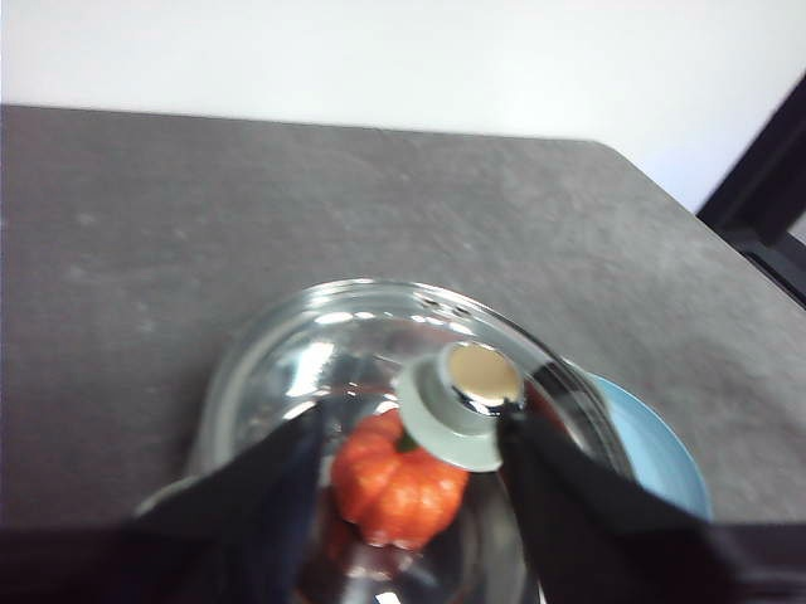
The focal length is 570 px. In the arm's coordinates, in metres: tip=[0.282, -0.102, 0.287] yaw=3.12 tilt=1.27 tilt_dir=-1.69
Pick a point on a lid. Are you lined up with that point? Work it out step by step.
Lid: at (328, 340)
Going straight down, the gripper lands: below the picture
Offset right in the picture: about -0.009 m
Offset up in the picture: about 0.176 m
Picture right, in the arm's axes = (cos(yaw), sin(yaw)) = (cos(3.12), sin(3.12)) = (-1.000, 0.022)
Picture up, in the arm's axes = (-sin(yaw), cos(yaw)) = (-0.022, -1.000)
Move = offset right * picture right + offset up * picture up = -0.009 * (-1.000, 0.022) + 0.176 * (-0.022, -1.000) = (0.005, -0.176) m
New position = tip + move = (0.282, -0.102) + (0.005, -0.176) = (0.287, -0.278) m
Distance to move = sqrt(0.005^2 + (-0.176)^2) = 0.176 m
Lined up (within 0.02 m)? 0.176 >= 0.02, so no
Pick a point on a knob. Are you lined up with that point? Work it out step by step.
Knob: at (459, 402)
Going straight down, the gripper lands: below the picture
Offset right in the picture: about 0.049 m
Offset up in the picture: about 0.088 m
Picture right, in the arm's axes = (cos(yaw), sin(yaw)) = (cos(3.12), sin(3.12)) = (-1.000, 0.022)
Picture up, in the arm's axes = (-sin(yaw), cos(yaw)) = (-0.022, -1.000)
Move = offset right * picture right + offset up * picture up = 0.049 * (-1.000, 0.022) + 0.088 * (-0.022, -1.000) = (-0.051, -0.087) m
New position = tip + move = (0.282, -0.102) + (-0.051, -0.087) = (0.231, -0.189) m
Distance to move = sqrt((-0.051)^2 + (-0.087)^2) = 0.101 m
Lined up (within 0.02 m)? 0.101 >= 0.02, so no
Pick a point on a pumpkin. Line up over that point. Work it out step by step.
Pumpkin: at (397, 485)
Going straight down, the gripper lands: below the picture
Offset right in the picture: about 0.041 m
Offset up in the picture: about 0.090 m
Picture right, in the arm's axes = (cos(yaw), sin(yaw)) = (cos(3.12), sin(3.12)) = (-1.000, 0.022)
Picture up, in the arm's axes = (-sin(yaw), cos(yaw)) = (-0.022, -1.000)
Move = offset right * picture right + offset up * picture up = 0.041 * (-1.000, 0.022) + 0.090 * (-0.022, -1.000) = (-0.043, -0.089) m
New position = tip + move = (0.282, -0.102) + (-0.043, -0.089) = (0.239, -0.191) m
Distance to move = sqrt((-0.043)^2 + (-0.089)^2) = 0.099 m
Lined up before moving (within 0.02 m)? 0.099 >= 0.02, so no
